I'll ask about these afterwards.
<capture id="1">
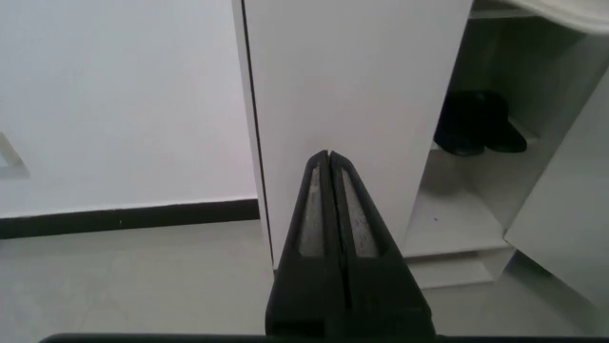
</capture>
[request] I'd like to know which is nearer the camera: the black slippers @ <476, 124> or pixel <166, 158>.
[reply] black slippers @ <476, 124>
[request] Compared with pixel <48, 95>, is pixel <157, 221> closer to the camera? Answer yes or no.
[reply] no
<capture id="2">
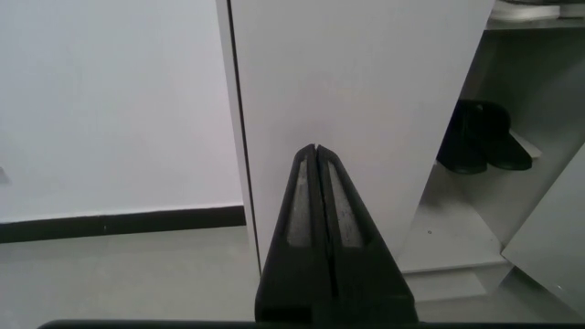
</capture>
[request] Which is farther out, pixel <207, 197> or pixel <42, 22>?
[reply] pixel <207, 197>
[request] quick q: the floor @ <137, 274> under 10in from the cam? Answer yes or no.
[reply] no
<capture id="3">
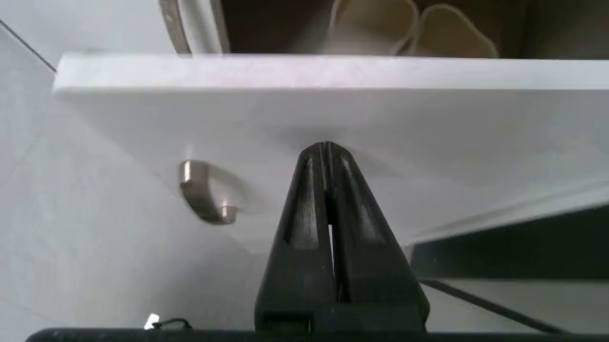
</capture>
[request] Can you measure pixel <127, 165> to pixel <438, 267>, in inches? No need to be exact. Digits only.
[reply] 33
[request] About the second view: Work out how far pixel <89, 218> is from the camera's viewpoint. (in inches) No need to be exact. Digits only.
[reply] 27
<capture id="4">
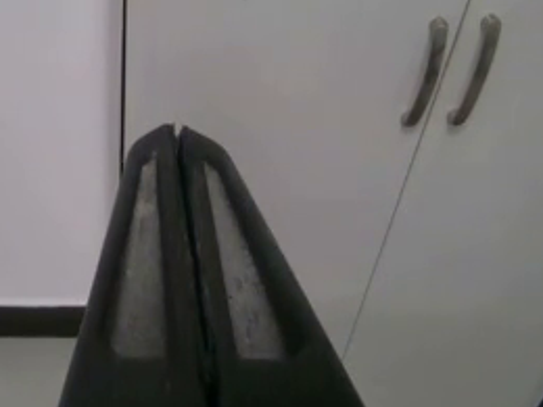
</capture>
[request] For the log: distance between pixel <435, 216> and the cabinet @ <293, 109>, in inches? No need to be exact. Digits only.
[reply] 7
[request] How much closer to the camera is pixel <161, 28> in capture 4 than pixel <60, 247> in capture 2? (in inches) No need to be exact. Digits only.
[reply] 10
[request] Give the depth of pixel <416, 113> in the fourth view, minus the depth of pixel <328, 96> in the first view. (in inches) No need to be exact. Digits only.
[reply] 7
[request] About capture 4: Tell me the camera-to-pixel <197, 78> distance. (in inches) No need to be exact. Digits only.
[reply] 18
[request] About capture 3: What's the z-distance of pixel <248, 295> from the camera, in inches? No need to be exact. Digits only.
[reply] 33
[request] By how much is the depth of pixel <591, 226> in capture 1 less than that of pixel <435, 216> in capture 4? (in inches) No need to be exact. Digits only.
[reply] 6
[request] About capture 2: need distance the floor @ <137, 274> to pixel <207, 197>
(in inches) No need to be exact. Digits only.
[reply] 9
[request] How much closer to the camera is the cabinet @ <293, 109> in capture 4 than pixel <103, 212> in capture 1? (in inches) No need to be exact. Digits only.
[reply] 9
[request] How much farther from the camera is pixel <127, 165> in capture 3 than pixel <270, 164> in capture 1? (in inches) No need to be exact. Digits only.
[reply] 19
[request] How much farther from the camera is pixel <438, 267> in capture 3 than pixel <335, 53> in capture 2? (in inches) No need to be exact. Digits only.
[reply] 18
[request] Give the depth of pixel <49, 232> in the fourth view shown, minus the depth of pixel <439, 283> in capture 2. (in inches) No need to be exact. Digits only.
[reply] 10
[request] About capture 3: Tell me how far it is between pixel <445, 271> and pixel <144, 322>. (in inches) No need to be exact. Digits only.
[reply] 29
